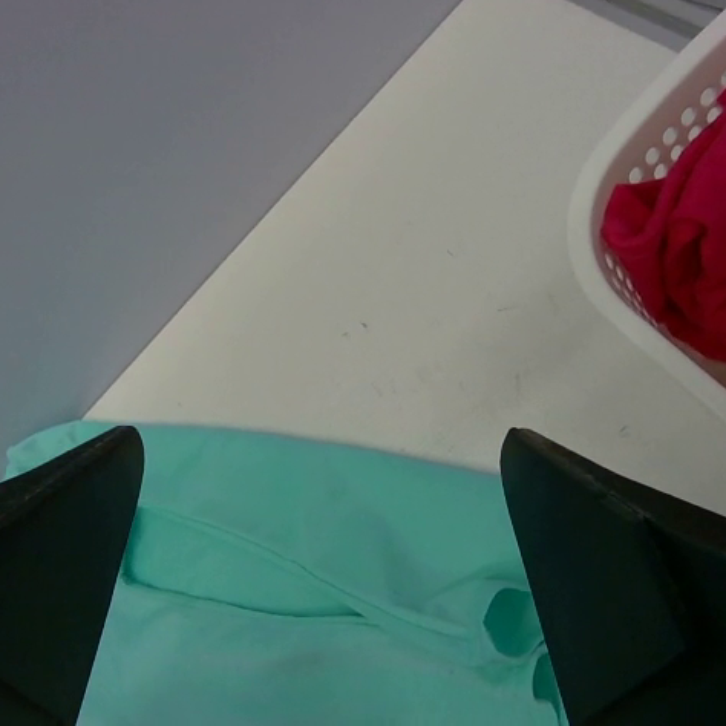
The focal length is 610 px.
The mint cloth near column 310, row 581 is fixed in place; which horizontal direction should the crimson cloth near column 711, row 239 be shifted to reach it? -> left
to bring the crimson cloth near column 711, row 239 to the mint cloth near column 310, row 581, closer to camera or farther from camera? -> farther
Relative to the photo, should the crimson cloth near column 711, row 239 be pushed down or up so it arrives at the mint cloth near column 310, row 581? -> down
